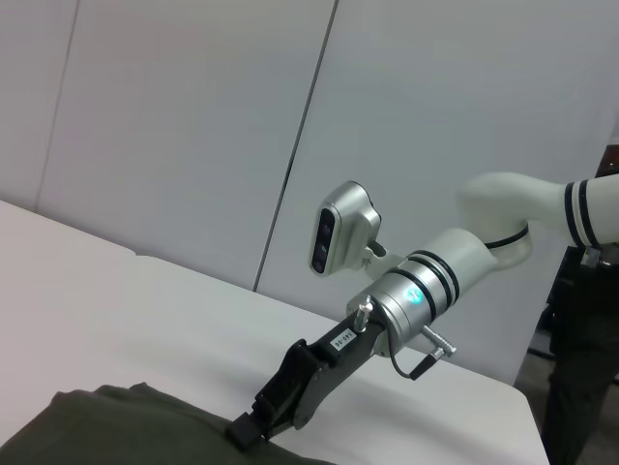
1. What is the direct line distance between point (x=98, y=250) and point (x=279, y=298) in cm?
26.5 centimetres.
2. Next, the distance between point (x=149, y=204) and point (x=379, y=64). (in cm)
38.9 centimetres.
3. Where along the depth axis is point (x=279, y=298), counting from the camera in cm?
86.0 centimetres.
